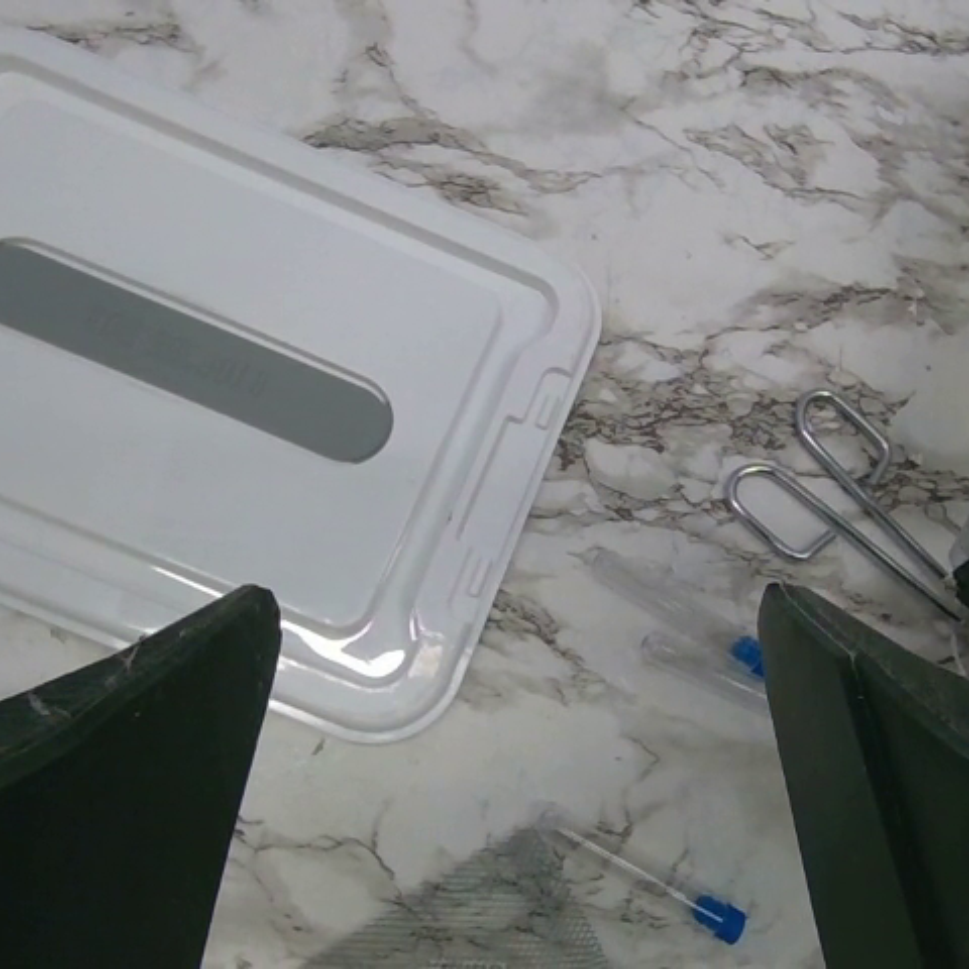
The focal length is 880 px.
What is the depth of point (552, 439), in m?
0.352
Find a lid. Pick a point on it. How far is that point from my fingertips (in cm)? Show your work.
Where the fingertips would meet: at (522, 606), depth ≈ 14.9 cm
Lid: at (132, 368), depth ≈ 32.8 cm
Forward = object depth - fingertip depth = 32.8 - 14.9 = 17.9 cm
Right of the fingertips ≈ -15.6 cm
Down from the fingertips ≈ -6.7 cm
Total distance = √(forward² + right² + down²) = √(17.9² + (-15.6)² + (-6.7)²) = 24.7 cm
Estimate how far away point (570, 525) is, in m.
0.356
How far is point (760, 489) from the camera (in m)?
0.374
